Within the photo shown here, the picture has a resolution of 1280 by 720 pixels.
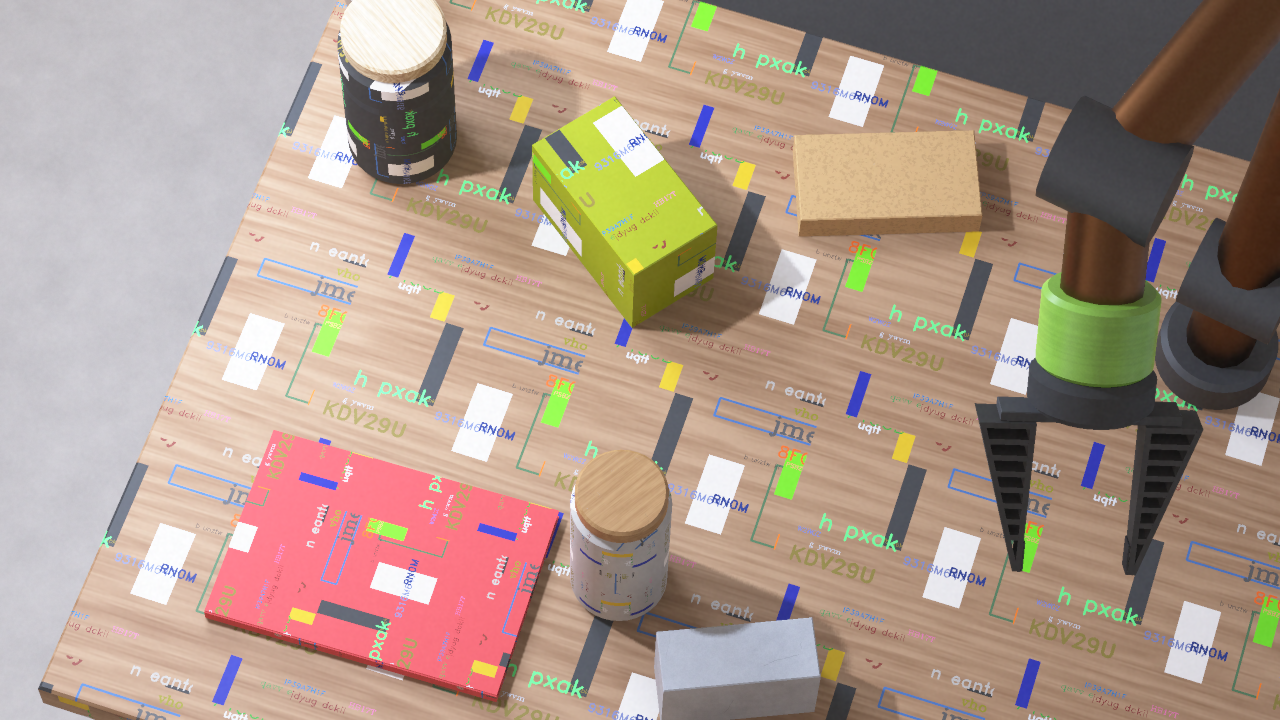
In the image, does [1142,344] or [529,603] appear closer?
[1142,344]

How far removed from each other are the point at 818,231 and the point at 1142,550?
1.631 ft

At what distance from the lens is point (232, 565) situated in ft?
7.510

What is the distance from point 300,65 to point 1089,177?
1.528 meters

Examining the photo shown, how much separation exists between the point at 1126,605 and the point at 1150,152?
1.682 feet

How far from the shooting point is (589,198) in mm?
2337

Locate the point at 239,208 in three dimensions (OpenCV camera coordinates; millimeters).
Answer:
(-371, -140, 3213)

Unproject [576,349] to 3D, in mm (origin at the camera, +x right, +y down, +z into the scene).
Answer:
(-44, -7, 2376)

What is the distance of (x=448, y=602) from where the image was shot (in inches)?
89.79

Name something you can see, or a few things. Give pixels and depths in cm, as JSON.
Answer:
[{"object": "book", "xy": [383, 565], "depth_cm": 229.1}]

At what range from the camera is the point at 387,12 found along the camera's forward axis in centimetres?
231.4

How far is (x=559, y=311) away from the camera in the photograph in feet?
7.836

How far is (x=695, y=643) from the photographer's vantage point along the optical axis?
2.213 metres

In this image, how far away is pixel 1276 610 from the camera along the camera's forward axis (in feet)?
7.549

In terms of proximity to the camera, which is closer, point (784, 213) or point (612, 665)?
point (612, 665)

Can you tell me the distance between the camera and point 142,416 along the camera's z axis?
3.118 meters

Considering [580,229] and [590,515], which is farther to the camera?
[580,229]

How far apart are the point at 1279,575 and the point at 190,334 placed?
3.934 feet
